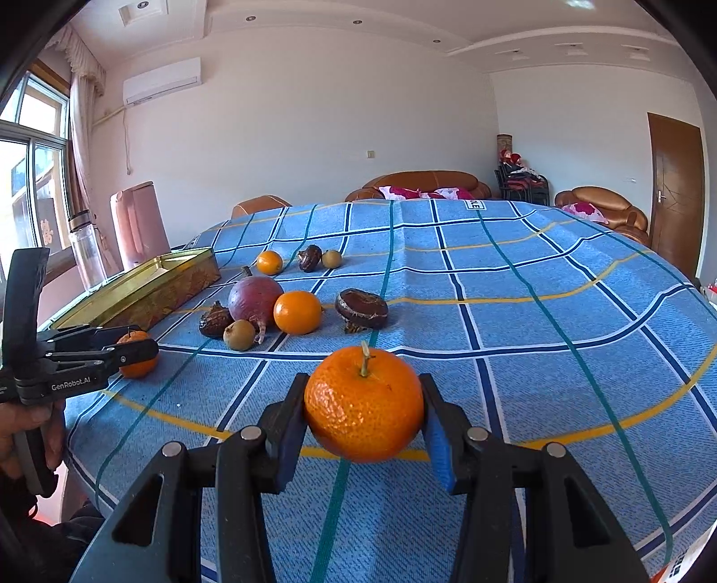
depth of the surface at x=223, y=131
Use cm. 207.8 centimetres
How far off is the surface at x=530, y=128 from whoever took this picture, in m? 3.088 metres
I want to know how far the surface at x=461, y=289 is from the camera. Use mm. 259 millimetres
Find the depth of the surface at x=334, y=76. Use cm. 234.0 centimetres
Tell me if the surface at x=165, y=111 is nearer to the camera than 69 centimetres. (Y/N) N
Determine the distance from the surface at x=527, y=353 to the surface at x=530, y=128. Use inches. 182.9 inches
